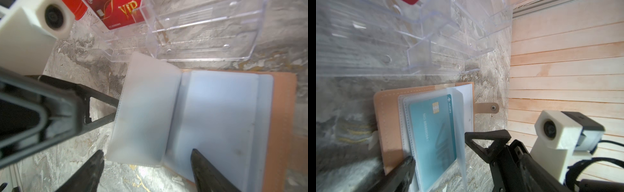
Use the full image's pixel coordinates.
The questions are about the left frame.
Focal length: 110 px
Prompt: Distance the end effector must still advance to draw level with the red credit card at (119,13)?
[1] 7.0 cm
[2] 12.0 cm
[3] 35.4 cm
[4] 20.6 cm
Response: 2

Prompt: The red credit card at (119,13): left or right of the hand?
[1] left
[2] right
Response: 1

